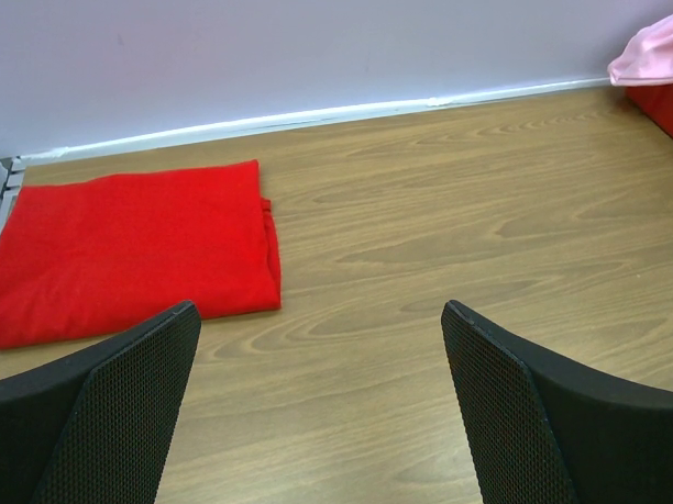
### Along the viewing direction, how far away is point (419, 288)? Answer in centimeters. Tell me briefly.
From the lens, point (419, 288) is about 45.4 cm away.

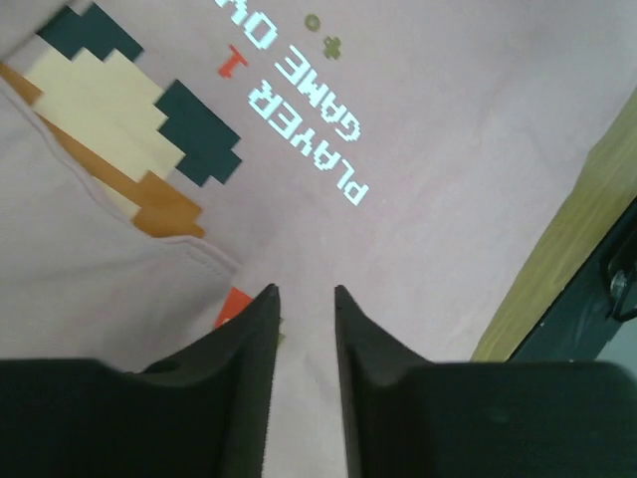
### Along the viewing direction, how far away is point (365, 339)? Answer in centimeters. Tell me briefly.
From the lens, point (365, 339) is about 9.1 cm away.

